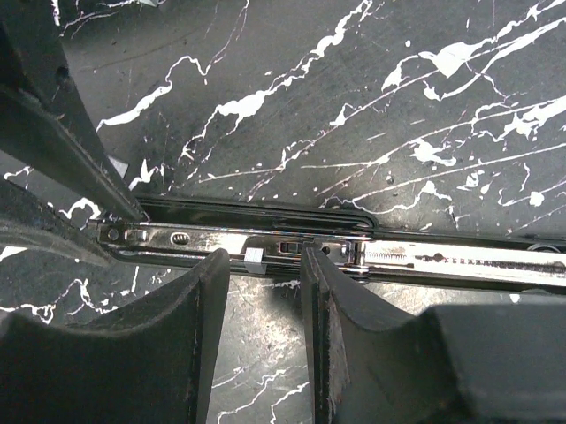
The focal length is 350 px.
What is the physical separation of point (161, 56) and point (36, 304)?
173 mm

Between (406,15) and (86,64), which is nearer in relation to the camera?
(406,15)

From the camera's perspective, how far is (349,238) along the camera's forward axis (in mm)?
160

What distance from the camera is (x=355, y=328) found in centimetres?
6.0

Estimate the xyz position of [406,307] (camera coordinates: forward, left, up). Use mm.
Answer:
(176, -62, -47)

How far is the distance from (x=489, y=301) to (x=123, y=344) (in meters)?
0.176

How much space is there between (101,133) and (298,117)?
4.76 inches

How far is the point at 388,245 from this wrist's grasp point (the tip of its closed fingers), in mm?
55

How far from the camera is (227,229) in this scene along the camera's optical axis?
0.172 metres

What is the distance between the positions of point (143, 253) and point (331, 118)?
0.119m

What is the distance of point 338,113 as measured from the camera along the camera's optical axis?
183 mm

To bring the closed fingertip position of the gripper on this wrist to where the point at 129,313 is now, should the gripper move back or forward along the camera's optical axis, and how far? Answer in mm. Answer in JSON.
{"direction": "back", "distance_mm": 73}

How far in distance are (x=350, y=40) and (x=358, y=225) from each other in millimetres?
98

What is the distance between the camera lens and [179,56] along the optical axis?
200 mm

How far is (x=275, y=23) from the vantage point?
0.623ft

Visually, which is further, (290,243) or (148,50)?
(148,50)

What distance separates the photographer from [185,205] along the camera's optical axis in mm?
194

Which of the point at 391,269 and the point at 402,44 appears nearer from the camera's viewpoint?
the point at 391,269

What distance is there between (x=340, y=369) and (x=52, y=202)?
8.55 inches

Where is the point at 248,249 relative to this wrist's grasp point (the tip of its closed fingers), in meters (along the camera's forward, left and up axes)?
(0.013, 0.008, 0.001)

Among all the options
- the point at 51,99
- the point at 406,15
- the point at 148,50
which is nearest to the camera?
the point at 51,99

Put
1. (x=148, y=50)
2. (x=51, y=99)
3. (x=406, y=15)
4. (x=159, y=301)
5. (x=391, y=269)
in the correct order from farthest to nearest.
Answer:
(x=148, y=50)
(x=406, y=15)
(x=391, y=269)
(x=51, y=99)
(x=159, y=301)

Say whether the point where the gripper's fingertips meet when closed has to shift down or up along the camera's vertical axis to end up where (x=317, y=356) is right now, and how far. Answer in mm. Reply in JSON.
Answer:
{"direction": "down", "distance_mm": 25}

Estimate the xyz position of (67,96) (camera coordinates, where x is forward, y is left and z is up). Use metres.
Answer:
(0.130, 0.082, 0.045)

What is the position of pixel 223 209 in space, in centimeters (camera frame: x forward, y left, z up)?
(19.0, 3.3, 0.3)

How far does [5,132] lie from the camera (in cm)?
14.4

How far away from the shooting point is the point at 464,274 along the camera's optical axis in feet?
0.503
